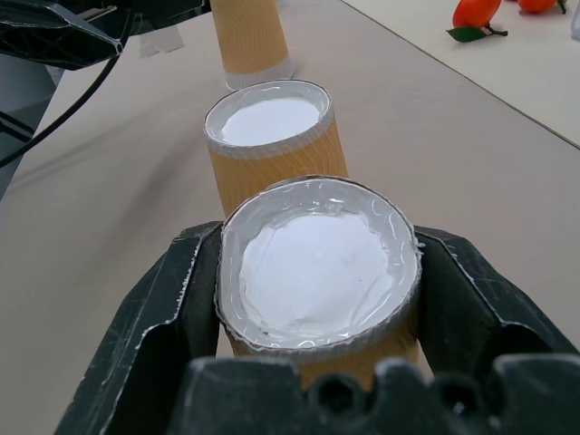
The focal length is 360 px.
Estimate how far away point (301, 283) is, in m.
0.081
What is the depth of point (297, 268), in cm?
8.4
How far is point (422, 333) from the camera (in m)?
0.085
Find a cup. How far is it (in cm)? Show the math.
Location: (270, 133)
Edge pixels: (211, 157), (336, 126)
Size in pixels = sqrt((336 - 211)^2 + (157 - 126)^2) = 129 px
Real size ≈ 4.9 cm
Distance from the camera = focal length * real size / size in pixels = 360 * 4.9 / 129 = 13.7 cm
